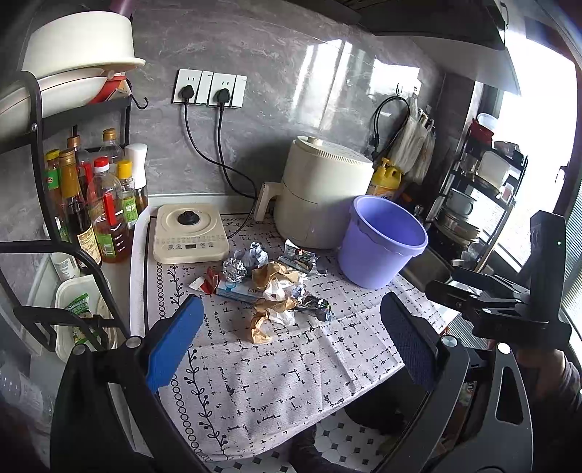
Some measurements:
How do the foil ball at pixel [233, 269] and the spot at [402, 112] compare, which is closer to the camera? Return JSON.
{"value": "foil ball at pixel [233, 269]"}
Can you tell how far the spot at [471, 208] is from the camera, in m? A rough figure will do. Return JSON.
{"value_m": 0.69}
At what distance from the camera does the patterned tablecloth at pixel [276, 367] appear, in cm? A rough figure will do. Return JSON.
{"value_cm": 31}
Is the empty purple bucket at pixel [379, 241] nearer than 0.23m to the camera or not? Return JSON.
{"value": false}
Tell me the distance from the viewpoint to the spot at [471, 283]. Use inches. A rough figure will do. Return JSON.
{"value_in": 8}
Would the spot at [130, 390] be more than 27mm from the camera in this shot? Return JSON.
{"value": true}
